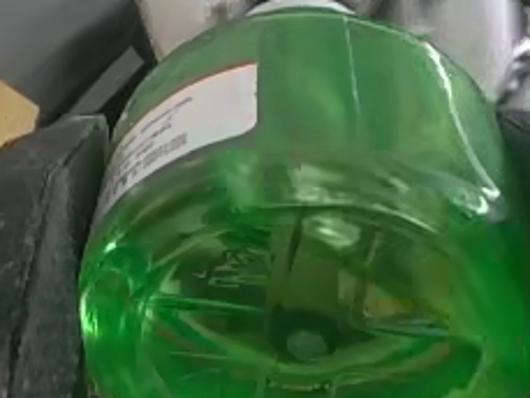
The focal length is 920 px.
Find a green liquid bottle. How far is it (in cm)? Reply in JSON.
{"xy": [315, 301], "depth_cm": 8.0}
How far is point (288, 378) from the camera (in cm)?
8.5
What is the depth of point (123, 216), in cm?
7.9
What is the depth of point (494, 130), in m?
0.091
